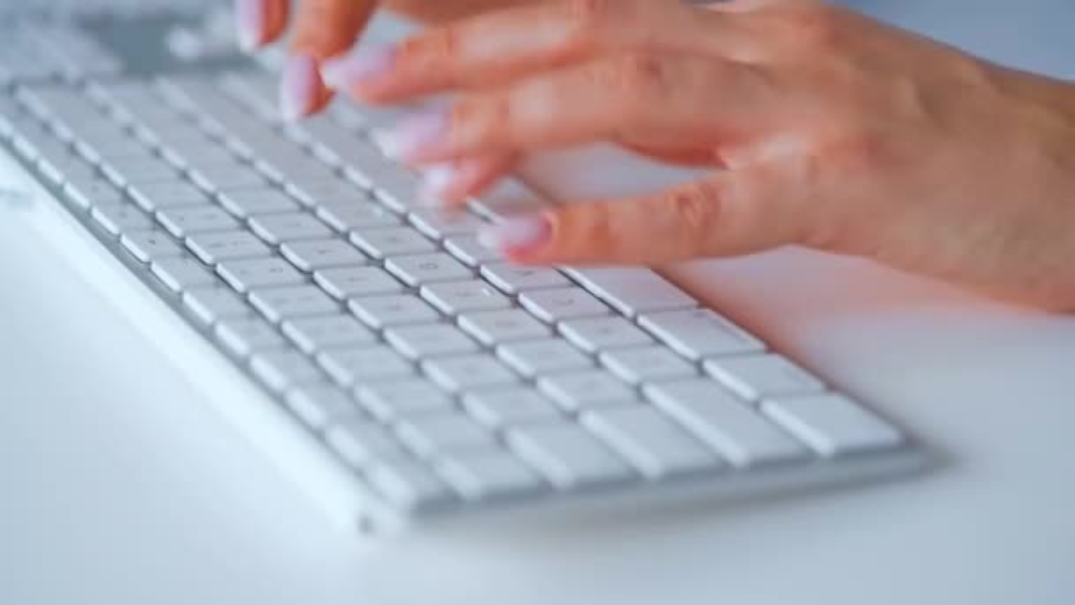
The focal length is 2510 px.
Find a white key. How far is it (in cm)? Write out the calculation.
Location: (725, 421)
Opposite edges: (648, 386), (803, 457)
Size in the image = sqrt((803 - 648)^2 + (457 - 386)^2) = 170 px
Real size ≈ 3.3 cm
Depth = focal length * real size / size in the image = 2510 * 3.3 / 170 = 48.7 cm
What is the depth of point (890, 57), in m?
0.608
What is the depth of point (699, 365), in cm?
51.3
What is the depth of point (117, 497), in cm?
48.4
